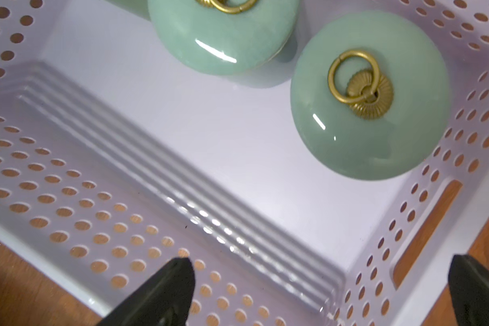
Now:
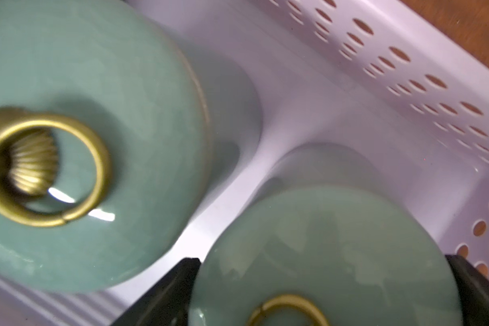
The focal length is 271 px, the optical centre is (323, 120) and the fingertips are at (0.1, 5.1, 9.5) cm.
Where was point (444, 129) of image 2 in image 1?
[441, 27]
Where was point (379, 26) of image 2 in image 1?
out of view
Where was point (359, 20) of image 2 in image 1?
out of view
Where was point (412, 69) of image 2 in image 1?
out of view
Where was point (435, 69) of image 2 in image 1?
out of view
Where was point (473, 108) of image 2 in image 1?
out of view
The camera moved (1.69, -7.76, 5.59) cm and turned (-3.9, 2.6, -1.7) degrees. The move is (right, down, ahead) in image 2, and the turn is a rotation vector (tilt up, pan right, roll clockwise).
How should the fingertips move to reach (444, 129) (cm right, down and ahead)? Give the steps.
Match in image 1: (441, 27)
Lens distortion: small, but non-square pixels can throw off triangulation
Depth by eye ≈ 13.0 cm
Right of the camera = (x - centre x) * depth / focal length = (444 - 323) * 13.0 / 271 = 5.8 cm
Down from the camera = (y - centre y) * depth / focal length = (129 - 120) * 13.0 / 271 = 0.4 cm
Offset = (right, down, depth) - fingertips = (5.8, 0.4, 13.0) - (0.1, 5.1, 9.5) = (5.7, -4.7, 3.5) cm
Between the fingers? no
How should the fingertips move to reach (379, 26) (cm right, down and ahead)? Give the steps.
Match in image 1: out of view, so can't triangulate
Depth by eye ≈ 7.8 cm
Right of the camera ≈ 1.6 cm
Down from the camera ≈ -2.5 cm
Offset = (right, down, depth) - fingertips = (1.6, -2.5, 7.8) - (0.1, 5.1, 9.5) = (1.5, -7.6, -1.7) cm
Between the fingers? no
